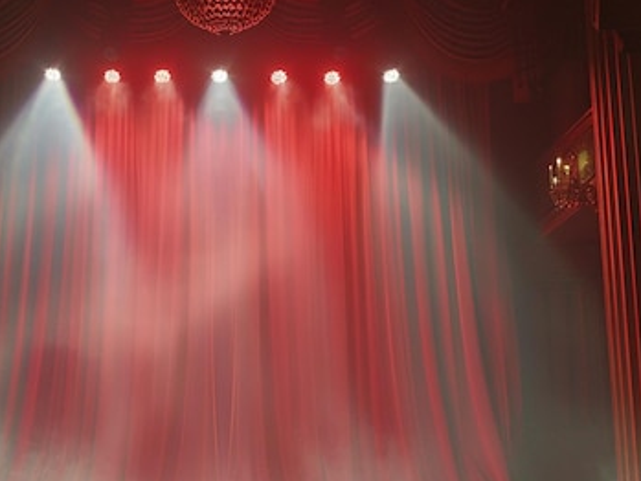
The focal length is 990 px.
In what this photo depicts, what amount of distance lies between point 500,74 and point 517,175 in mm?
747

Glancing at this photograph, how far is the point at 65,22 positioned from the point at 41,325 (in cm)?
206

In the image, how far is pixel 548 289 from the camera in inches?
276

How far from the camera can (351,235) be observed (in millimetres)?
6872

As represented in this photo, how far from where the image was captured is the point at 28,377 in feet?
21.2

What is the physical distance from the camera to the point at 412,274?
690 centimetres

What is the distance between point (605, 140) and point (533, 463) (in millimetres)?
2501

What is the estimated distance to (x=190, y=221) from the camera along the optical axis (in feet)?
22.5

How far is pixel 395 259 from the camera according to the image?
22.5ft

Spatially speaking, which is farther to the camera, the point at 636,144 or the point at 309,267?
the point at 309,267

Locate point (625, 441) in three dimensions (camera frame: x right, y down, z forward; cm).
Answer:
(144, 96, 482)

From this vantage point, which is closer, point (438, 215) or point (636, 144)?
point (636, 144)

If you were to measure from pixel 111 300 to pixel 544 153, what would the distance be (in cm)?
306

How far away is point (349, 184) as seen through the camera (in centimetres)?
696

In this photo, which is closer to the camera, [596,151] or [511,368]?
[596,151]

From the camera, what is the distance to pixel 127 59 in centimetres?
684

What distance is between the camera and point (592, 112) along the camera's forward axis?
17.6ft

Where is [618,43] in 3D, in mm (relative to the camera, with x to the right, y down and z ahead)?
(1492, -993, 5199)

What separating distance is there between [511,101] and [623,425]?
3.04 m

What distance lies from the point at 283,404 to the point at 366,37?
253 centimetres

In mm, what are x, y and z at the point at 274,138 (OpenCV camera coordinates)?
(-327, -718, 7014)
